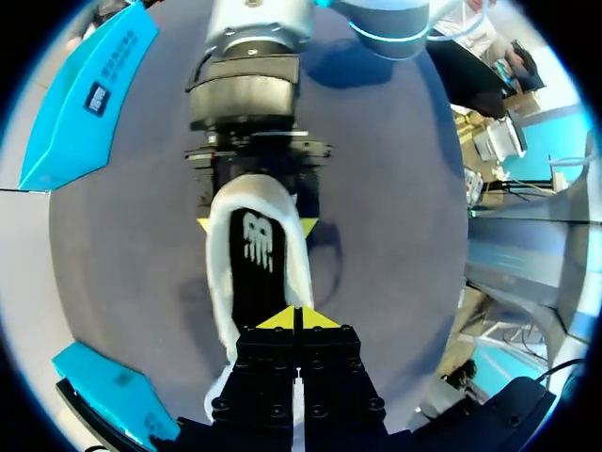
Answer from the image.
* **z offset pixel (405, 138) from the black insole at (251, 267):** 5.4 centimetres.
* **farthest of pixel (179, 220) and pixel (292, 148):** Pixel (179, 220).
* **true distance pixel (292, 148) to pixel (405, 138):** 21.0 centimetres.
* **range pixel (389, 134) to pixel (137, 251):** 41.4 centimetres.
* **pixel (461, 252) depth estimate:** 27.5 centimetres.
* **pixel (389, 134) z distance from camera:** 24.9 centimetres.
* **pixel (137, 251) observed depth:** 22.2 centimetres.
